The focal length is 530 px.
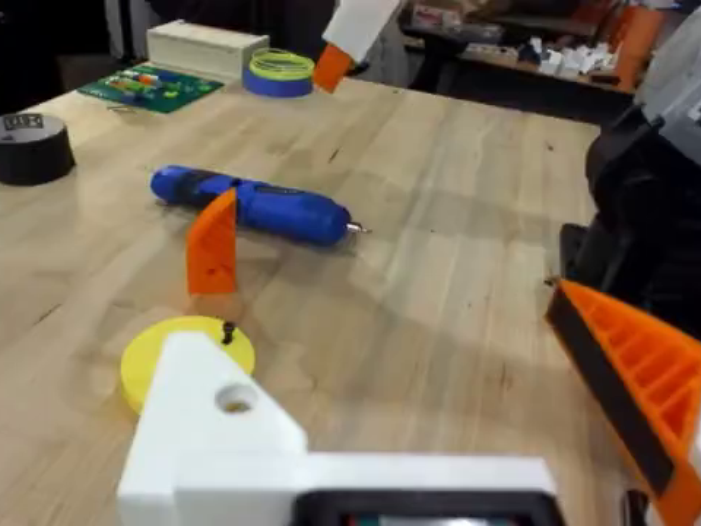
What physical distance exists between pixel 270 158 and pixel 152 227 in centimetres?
20.9

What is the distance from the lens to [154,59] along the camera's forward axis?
0.941 metres

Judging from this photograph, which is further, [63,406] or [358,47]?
[358,47]

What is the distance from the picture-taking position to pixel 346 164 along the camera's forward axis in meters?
0.675

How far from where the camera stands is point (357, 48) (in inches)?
14.54

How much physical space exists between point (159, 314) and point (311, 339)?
0.121 m

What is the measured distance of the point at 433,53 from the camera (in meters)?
1.841

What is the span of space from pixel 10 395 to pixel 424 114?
707 mm

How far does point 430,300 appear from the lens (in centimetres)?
46.7

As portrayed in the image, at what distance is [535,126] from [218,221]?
635mm

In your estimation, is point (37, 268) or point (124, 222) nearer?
point (37, 268)

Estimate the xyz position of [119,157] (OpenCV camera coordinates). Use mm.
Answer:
(-279, -128, 621)

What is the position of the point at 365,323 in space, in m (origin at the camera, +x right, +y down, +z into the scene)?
(0.012, 0.049, 0.432)

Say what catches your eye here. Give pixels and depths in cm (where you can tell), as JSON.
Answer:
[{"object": "small dark screw", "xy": [228, 335], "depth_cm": 36.8}, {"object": "black tape roll", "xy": [27, 146], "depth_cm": 52.1}, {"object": "bare white holder", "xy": [221, 431]}]

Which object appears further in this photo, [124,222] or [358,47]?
[124,222]

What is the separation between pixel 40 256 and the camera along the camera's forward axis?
44.7 centimetres

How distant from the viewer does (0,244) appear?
0.451 metres

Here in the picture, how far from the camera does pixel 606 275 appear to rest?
0.428 m
